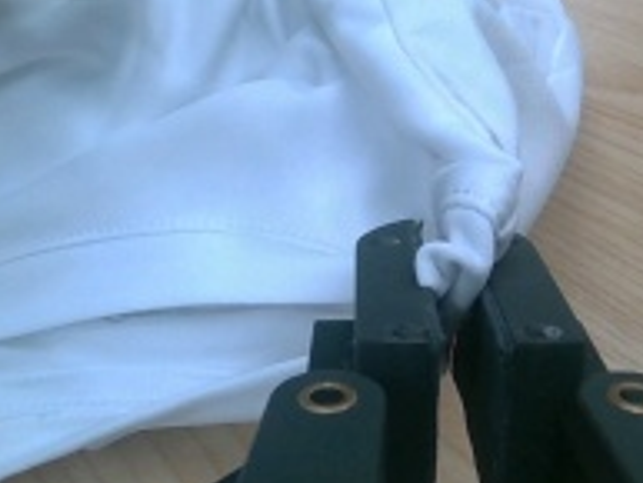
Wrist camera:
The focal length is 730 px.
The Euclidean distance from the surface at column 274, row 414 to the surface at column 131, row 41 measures 123 mm.
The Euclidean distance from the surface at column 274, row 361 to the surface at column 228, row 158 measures 40 mm.
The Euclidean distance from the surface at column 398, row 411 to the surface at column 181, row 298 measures 62 mm.
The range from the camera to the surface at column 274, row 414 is 68 mm.
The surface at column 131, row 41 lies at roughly 167 mm from the camera.
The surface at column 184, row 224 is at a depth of 139 mm.
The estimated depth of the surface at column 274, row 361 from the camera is 132 mm.
